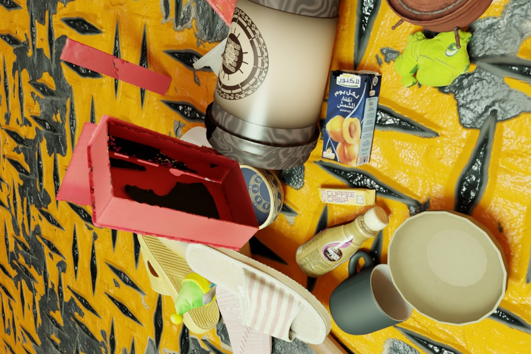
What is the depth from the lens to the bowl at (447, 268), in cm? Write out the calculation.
Opposite edges: (387, 265), (506, 265)
Actual size parallel to the image plane ≈ 15.5 cm
Apparent size = 506 - 387 = 119 px
Focal length ≈ 490 px
Distance = focal length × actual size / apparent size = 490 × 15.5 / 119 = 63.8 cm
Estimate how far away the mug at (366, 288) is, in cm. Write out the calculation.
Opposite edges: (353, 254), (394, 325)
Actual size parallel to the image plane ≈ 12.1 cm
Apparent size = √((394 - 353)² + (325 - 254)²) = 82 px
Distance = focal length × actual size / apparent size = 490 × 12.1 / 82 = 72.3 cm
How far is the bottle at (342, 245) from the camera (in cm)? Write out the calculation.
Opposite edges: (299, 267), (385, 211)
Actual size parallel to the image plane ≈ 15.6 cm
Apparent size = √((385 - 299)² + (267 - 211)²) = 103 px
Distance = focal length × actual size / apparent size = 490 × 15.6 / 103 = 74.2 cm
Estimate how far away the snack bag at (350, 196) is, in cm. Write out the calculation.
Opposite edges: (320, 196), (375, 197)
Actual size parallel to the image plane ≈ 8.3 cm
Apparent size = √((375 - 320)² + (197 - 196)²) = 55 px
Distance = focal length × actual size / apparent size = 490 × 8.3 / 55 = 73.9 cm
